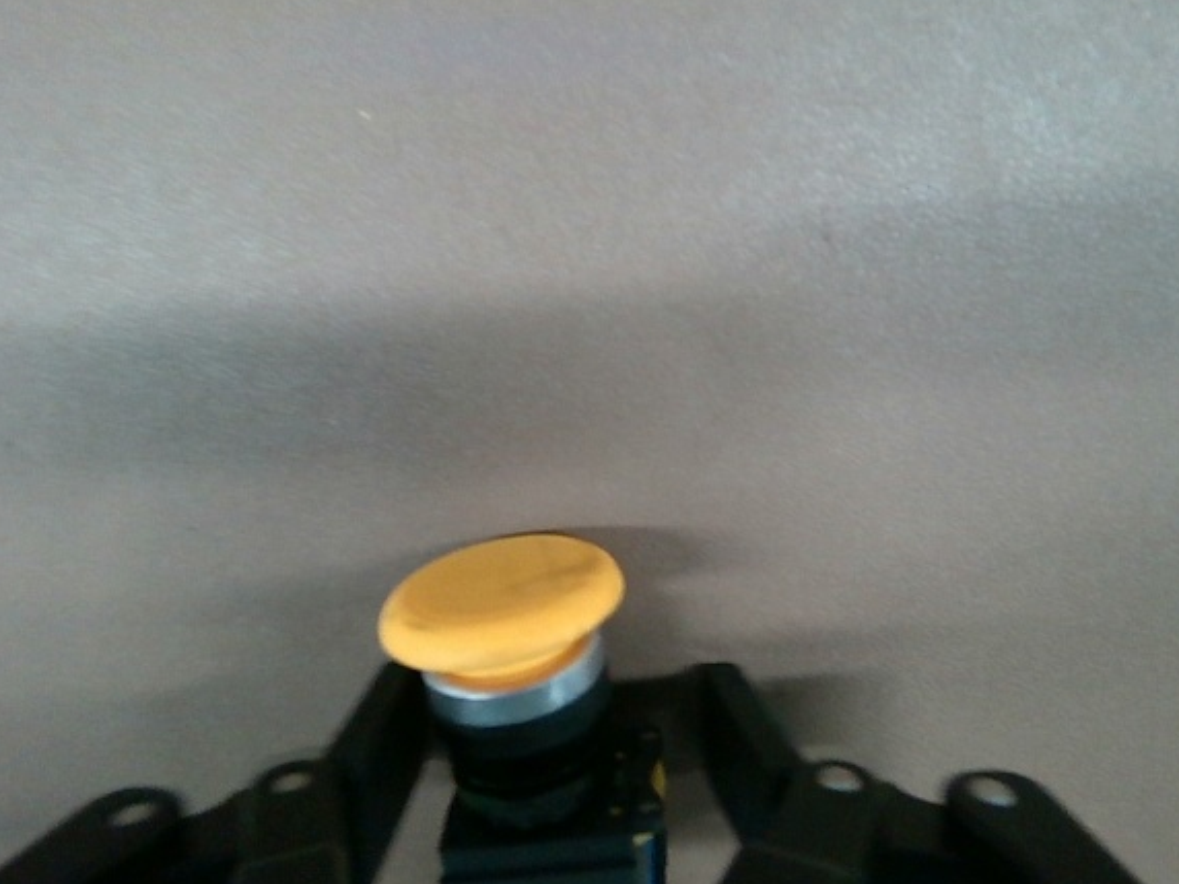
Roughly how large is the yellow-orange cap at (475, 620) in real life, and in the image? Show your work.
Actual size ≈ 3.8 cm
Edge pixels: (381, 644), (623, 584)
Size in pixels = sqrt((623 - 381)^2 + (644 - 584)^2) = 249 px
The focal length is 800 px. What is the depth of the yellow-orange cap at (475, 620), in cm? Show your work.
Distance = focal length * actual size / size in pixels = 800 * 3.8 / 249 = 12.2 cm
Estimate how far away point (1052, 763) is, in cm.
14.7
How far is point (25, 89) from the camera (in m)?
0.138
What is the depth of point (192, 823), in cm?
11.1
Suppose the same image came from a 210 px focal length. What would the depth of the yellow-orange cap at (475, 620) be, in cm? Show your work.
Distance = focal length * actual size / size in pixels = 210 * 3.8 / 249 = 3.2 cm
